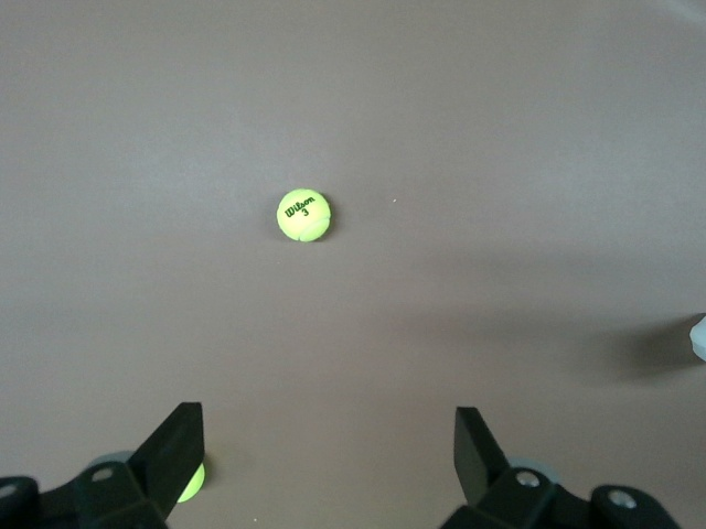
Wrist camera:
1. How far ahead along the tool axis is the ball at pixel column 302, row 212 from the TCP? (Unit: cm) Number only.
38.1
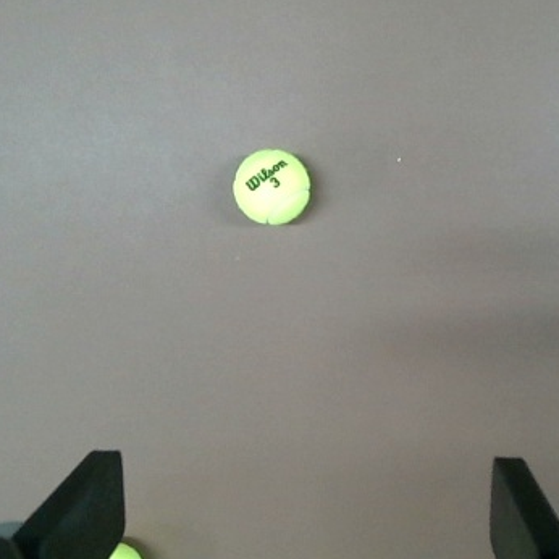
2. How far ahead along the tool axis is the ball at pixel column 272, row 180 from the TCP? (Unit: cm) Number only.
39.3
